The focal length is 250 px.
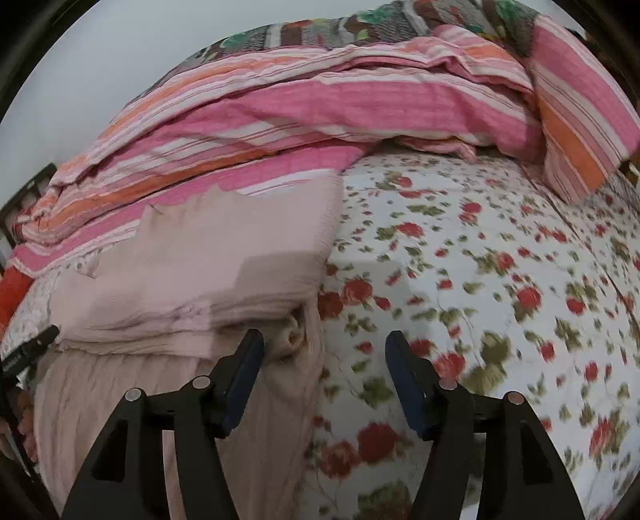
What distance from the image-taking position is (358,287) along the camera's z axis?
15.5 centimetres

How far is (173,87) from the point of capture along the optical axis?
10.56 inches

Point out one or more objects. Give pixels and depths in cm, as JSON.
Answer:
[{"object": "sheet", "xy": [480, 300], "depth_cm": 12.4}]

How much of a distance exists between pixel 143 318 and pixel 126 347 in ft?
0.099

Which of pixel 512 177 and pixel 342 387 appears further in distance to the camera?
pixel 512 177

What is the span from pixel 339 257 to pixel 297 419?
117 mm

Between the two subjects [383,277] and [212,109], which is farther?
[212,109]

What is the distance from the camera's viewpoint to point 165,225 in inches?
10.52

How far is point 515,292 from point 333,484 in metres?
0.147

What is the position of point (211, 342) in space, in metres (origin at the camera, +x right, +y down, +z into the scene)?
(-0.063, 0.039, 0.123)

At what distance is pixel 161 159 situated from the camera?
1.010ft

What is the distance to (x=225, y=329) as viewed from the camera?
0.126 metres

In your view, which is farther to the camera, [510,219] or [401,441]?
[510,219]

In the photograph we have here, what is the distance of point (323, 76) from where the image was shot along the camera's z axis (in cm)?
25.2

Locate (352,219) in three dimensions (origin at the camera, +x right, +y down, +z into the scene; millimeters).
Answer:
(25, -47, 215)

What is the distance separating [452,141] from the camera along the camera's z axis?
11.20 inches

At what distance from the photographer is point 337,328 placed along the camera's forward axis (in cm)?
13.3

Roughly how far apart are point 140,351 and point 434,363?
0.591 ft
